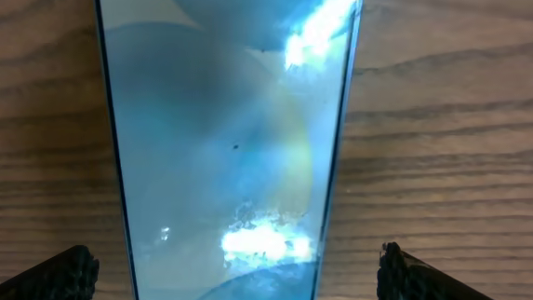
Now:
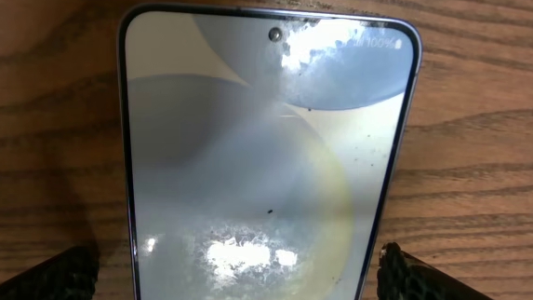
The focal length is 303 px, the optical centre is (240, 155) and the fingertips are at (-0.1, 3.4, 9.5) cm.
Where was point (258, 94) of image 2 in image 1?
[216, 39]
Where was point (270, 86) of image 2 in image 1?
[225, 30]
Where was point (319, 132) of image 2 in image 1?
[273, 72]
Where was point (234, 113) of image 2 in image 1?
[197, 56]
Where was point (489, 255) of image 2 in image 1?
[453, 196]
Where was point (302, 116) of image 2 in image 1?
[257, 58]
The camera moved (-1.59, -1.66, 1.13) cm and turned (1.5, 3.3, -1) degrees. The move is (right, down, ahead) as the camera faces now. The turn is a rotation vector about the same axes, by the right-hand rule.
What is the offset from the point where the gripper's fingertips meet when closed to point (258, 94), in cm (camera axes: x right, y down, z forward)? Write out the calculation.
In image 1: (216, 39)
Lens distortion: small
Corrected for the turn = (216, 39) rotated by (-1.5, -3.3, 1) degrees = (201, 47)
Shift in x = 201 - 258 = -57 px
Pixels from centre = 201 - 240 = -39 px
Depth = (focal length × move right - pixels from centre × move ahead) / shift = (303 × (-1.59) - (-39) × 1.13) / (-57) = (-481.77 - (-44.07)) / (-57) = -437.7 / (-57) = 7.7 cm
Right of the camera = (x - centre x) × depth / focal length = (258 - 240) × 7.7 / 303 = 0.5 cm
Down from the camera = (y - centre y) × depth / focal length = (94 - 155) × 7.7 / 303 = -1.6 cm
From the fingertips = (right, down, depth) - fingertips = (0.5, -1.6, 7.7) - (-0.1, 3.4, 9.5) = (0.6, -5.0, -1.8) cm
Is that point where the fingertips would close? no
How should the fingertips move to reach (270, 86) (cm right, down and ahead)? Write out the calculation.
In image 1: (225, 30)
Lens distortion: small
Corrected for the turn = (225, 30) rotated by (-1.5, -3.3, 1) degrees = (210, 38)
Shift in x = 210 - 270 = -60 px
Pixels from centre = 210 - 240 = -30 px
Depth = (focal length × move right - pixels from centre × move ahead) / shift = (303 × (-1.59) - (-30) × 1.13) / (-60) = (-481.77 - (-33.9)) / (-60) = -447.87 / (-60) = 7.5 cm
Right of the camera = (x - centre x) × depth / focal length = (270 - 240) × 7.5 / 303 = 0.7 cm
Down from the camera = (y - centre y) × depth / focal length = (86 - 155) × 7.5 / 303 = -1.7 cm
From the fingertips = (right, down, depth) - fingertips = (0.7, -1.7, 7.5) - (-0.1, 3.4, 9.5) = (0.8, -5.1, -2.0) cm
Is that point where the fingertips would close? no
